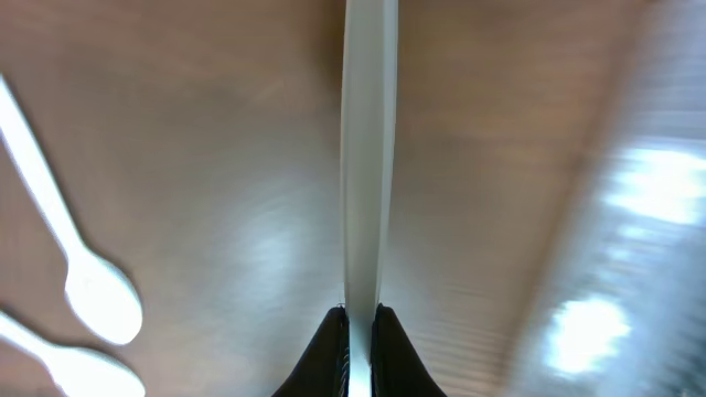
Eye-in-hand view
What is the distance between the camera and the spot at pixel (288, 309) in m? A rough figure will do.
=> 0.25m
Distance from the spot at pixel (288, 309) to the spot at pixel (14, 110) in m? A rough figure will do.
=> 0.20m
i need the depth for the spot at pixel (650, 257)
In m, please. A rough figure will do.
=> 0.26m
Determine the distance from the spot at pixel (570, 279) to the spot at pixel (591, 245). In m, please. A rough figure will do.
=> 0.03m
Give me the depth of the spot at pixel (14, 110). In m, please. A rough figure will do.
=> 0.20m
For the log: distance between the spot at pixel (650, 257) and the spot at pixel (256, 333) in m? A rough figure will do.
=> 0.29m
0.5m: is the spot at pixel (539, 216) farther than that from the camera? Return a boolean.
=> False
